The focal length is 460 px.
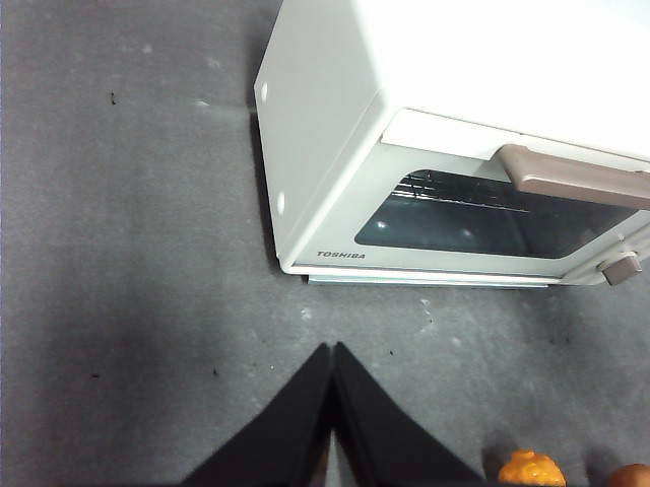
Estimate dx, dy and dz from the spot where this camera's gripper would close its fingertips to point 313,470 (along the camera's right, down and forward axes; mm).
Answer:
(-5, 14, -33)

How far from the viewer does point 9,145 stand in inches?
13.95

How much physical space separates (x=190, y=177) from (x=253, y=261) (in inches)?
3.81

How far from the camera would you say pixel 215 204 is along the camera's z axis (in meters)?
0.401

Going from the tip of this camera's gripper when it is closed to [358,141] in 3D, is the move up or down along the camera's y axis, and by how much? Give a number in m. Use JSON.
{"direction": "up", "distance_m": 0.085}

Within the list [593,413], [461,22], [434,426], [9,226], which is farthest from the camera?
[593,413]

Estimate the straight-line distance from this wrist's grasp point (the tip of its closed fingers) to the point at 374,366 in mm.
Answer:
263

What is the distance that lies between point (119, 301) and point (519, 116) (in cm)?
28.2

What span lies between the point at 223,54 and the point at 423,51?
0.341 m

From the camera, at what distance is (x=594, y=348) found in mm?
493

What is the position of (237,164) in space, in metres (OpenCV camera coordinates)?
(-0.091, -0.075, 0.437)

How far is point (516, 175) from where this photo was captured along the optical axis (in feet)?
0.831

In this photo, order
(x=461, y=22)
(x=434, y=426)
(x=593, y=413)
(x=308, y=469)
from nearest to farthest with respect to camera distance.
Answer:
(x=308, y=469) < (x=461, y=22) < (x=434, y=426) < (x=593, y=413)

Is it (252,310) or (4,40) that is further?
(4,40)

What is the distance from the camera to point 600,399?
0.455 m

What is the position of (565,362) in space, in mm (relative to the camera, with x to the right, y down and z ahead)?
(232, 119, 464)

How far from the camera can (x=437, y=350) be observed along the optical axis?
408mm

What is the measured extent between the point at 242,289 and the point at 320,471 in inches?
10.87

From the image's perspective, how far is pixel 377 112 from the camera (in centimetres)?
23.4

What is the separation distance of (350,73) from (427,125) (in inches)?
2.25

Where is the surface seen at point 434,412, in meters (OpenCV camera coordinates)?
(0.082, 0.136, 0.372)

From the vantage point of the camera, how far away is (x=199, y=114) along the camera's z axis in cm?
45.3

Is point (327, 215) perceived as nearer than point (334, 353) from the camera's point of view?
No

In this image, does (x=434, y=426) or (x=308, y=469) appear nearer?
(x=308, y=469)

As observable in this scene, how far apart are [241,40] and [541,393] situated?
49.9 centimetres

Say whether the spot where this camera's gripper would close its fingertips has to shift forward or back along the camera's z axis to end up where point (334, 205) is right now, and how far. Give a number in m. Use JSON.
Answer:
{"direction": "forward", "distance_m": 0.167}

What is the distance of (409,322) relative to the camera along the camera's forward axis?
0.413 m
